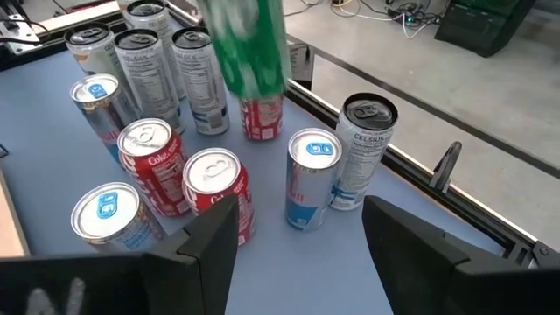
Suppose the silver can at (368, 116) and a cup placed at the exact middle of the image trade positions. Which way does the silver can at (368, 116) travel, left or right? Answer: Left.
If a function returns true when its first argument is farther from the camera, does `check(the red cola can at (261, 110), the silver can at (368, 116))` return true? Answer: Yes.
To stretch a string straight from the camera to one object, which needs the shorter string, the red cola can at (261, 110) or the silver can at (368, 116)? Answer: The silver can.
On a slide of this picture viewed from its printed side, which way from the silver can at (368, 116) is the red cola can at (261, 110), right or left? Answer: Left.
